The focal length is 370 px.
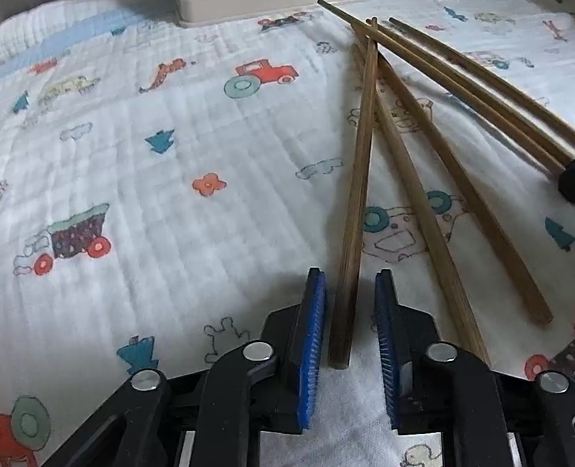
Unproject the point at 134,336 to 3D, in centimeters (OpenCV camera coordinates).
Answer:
(-5.6, 3.8, 12.3)

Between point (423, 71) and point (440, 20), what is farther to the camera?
point (440, 20)

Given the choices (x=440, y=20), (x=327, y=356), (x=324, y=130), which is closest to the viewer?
(x=327, y=356)

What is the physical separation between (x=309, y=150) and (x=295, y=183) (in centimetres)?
2.1

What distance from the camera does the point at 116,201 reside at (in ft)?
0.52

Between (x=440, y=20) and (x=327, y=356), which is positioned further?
(x=440, y=20)

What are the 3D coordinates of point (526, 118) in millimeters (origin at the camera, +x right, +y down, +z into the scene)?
(145, -68, 183)

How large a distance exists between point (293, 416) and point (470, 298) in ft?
0.28

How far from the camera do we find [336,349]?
0.12 m

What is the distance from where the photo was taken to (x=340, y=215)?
14.8 cm

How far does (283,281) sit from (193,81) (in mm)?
144

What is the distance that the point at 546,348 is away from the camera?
10.8 centimetres

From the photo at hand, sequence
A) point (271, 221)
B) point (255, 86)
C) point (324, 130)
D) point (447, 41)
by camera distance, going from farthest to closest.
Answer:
point (447, 41)
point (255, 86)
point (324, 130)
point (271, 221)

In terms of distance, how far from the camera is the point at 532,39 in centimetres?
25.2

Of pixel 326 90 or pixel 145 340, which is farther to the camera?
pixel 326 90

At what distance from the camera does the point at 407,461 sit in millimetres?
95

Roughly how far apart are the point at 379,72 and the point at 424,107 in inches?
1.58

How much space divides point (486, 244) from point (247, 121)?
0.424 feet

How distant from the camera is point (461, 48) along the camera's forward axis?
0.767 feet

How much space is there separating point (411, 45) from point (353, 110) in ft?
0.27

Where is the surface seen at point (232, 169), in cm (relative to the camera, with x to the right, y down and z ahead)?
(-2.5, -2.9, 16.5)

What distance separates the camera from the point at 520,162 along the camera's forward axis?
6.31 inches

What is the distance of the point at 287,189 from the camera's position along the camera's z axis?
0.16m
